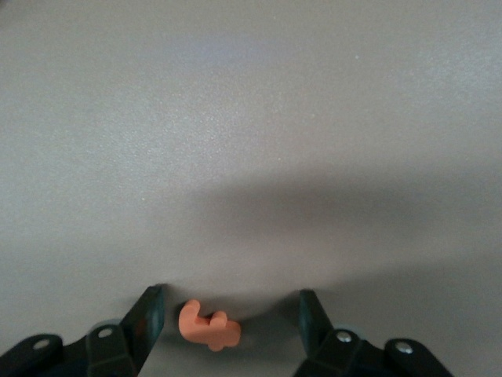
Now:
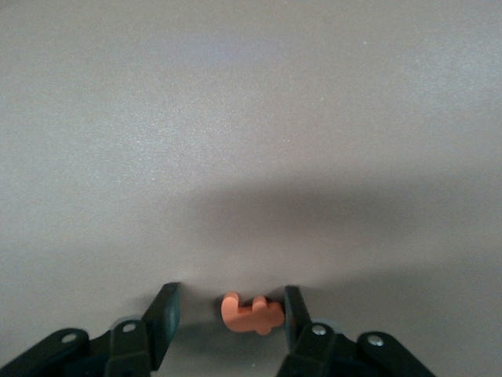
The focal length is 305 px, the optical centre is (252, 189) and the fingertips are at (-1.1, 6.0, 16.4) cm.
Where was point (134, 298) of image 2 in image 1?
[116, 301]
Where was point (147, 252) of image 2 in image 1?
[135, 253]
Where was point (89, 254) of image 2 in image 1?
[76, 255]
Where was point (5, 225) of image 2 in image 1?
out of view
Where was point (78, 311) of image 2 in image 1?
[55, 315]
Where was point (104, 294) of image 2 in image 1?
[85, 298]
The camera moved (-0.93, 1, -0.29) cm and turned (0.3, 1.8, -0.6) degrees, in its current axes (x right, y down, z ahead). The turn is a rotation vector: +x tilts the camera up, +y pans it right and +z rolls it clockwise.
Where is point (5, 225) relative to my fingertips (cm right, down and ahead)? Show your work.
Match in image 1: out of view, so can't triangulate
Estimated depth ≈ 15.4 cm
Right of the camera ≈ -12.7 cm
Down from the camera ≈ 1.8 cm
From the fingertips = (right, down, depth) - fingertips = (-12.7, 1.8, 15.4) - (-1.1, 6.0, 16.4) = (-11.6, -4.2, -1.0) cm
Would the fingertips close on that exact spot? no
